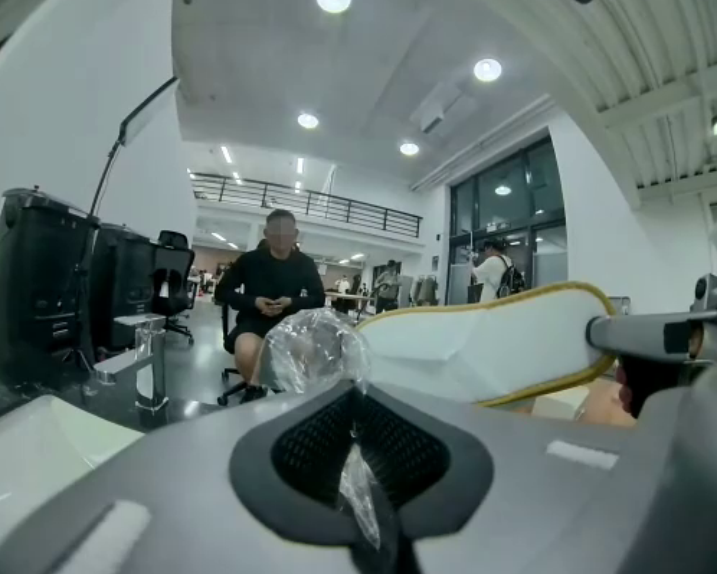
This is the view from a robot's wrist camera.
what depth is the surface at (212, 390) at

About 133.1 centimeters

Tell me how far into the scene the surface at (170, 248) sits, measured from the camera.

About 169.2 centimeters

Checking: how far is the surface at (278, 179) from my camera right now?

About 769.7 centimeters

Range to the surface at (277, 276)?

About 126.0 centimeters

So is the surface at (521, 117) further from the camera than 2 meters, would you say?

Yes

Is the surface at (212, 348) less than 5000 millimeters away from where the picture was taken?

Yes

